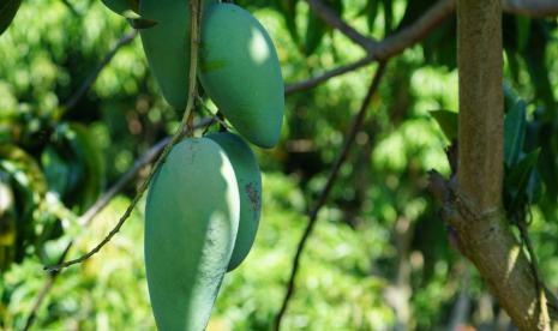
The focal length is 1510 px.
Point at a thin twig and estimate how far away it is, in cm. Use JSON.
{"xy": [99, 70], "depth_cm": 190.1}
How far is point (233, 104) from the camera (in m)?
1.122
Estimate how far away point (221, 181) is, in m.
1.080
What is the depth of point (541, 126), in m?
1.809
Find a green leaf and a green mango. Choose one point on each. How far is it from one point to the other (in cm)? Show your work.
Green leaf: at (75, 166), depth ~ 190.1 cm
Green mango: at (245, 192), depth ~ 112.9 cm
Offset in the image plane ~ 23.3 cm
Depth offset = 190.1 - 112.9 = 77.2 cm
Total distance = sqrt(offset in the image plane**2 + depth offset**2) = sqrt(23.3**2 + 77.2**2) = 80.6 cm
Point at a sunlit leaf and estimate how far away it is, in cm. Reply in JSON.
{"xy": [514, 132], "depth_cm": 144.4}
